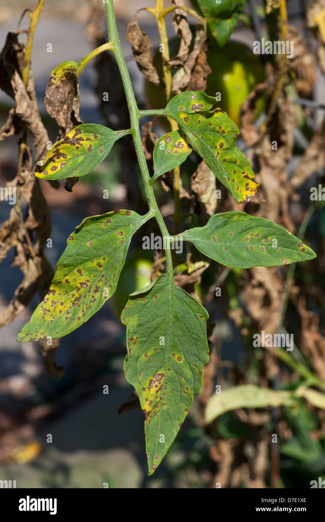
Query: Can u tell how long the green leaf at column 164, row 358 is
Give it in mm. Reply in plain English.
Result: The longest visible dimension of the green leaf at column 164, row 358 is 76 mm.
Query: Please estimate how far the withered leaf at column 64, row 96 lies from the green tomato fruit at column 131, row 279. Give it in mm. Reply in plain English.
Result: The direct distance between the withered leaf at column 64, row 96 and the green tomato fruit at column 131, row 279 works out to 195 mm.
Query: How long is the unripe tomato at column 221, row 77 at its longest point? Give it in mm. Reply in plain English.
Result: From one end to the other, the unripe tomato at column 221, row 77 is roughly 65 mm.
